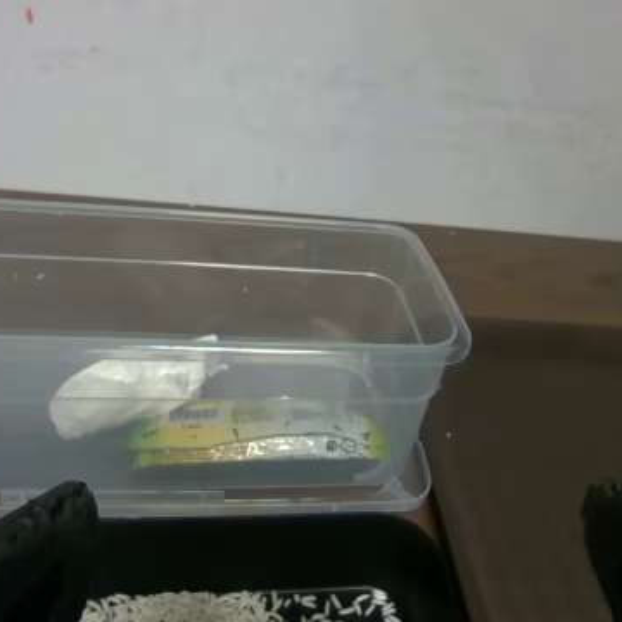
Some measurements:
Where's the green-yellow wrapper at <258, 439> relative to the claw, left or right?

Left

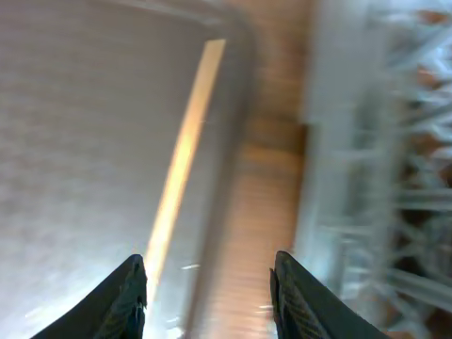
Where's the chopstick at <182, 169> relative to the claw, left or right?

Left

